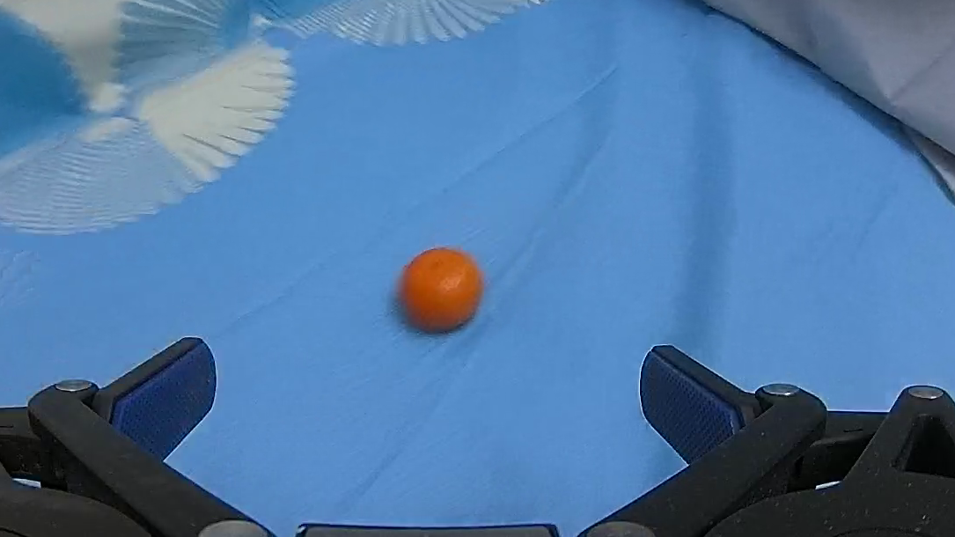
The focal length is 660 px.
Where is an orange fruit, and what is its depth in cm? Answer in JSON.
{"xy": [442, 287], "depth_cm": 29.1}
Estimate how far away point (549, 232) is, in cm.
34.0
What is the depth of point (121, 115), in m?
0.474
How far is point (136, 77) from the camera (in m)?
0.503
